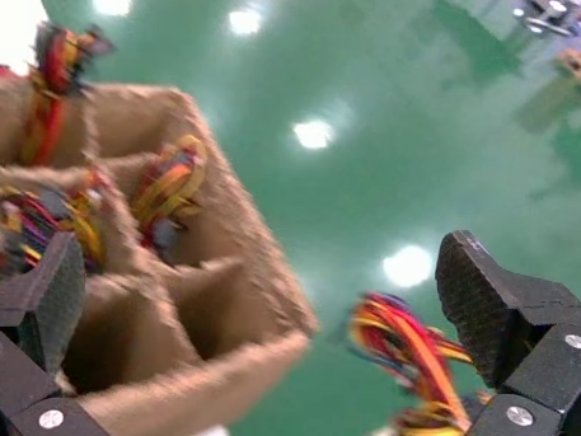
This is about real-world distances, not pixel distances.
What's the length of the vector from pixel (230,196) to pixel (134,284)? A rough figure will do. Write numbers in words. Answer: One hundred twenty-two millimetres.
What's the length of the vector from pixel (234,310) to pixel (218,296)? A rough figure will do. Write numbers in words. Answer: Nineteen millimetres.
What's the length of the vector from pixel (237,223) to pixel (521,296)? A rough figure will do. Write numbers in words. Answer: Three hundred fifty-four millimetres.
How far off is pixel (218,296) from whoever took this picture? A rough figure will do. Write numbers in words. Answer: Four hundred seventy-two millimetres.
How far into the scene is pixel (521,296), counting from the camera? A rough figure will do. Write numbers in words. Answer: One hundred twenty-one millimetres.
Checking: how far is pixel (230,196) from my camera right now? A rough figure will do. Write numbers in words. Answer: Four hundred sixty-six millimetres.
